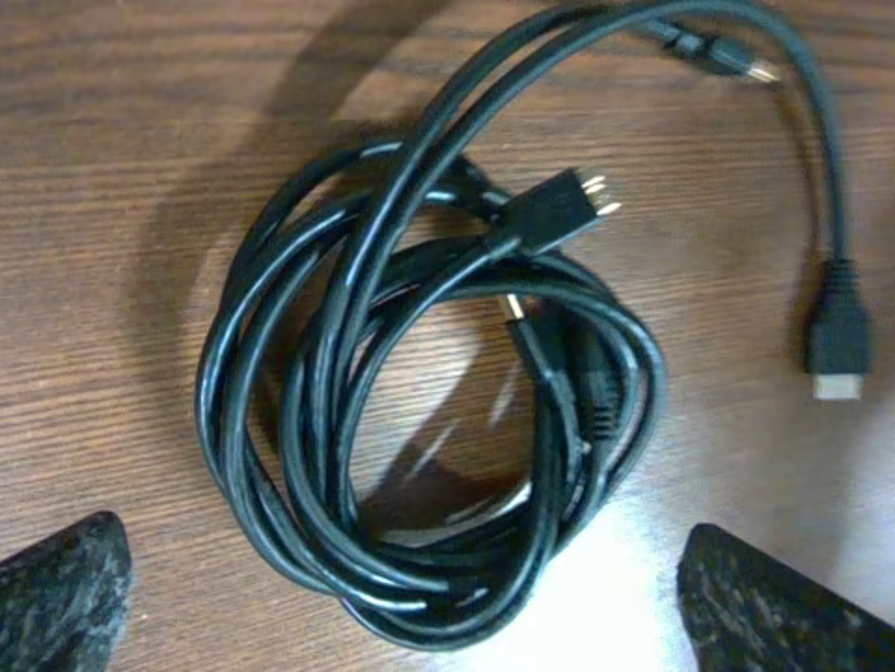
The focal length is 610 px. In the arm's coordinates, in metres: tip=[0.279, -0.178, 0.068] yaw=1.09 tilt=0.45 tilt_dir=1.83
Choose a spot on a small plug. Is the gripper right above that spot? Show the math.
Small plug: pixel (836, 348)
Going straight down, the gripper lands at: (331, 435)
Offset right in the image ≈ 0.190 m
Offset up in the image ≈ 0.011 m
Image right, in the arm's axes = (cos(yaw), sin(yaw)) = (cos(1.09), sin(1.09)) = (0.462, 0.887)
Image up, in the arm's axes = (-sin(yaw), cos(yaw)) = (-0.887, 0.462)
Move = offset right · image right + offset up · image up = 0.190 · (0.462, 0.887) + 0.011 · (-0.887, 0.462) = (0.078, 0.174) m
Target = tip + move = (0.279, -0.178) + (0.078, 0.174) = (0.357, -0.004) m
Distance to move = √(0.078² + 0.174²) = 0.191 m
Lined up (within 0.02 m)? 0.191 ≥ 0.02, so no
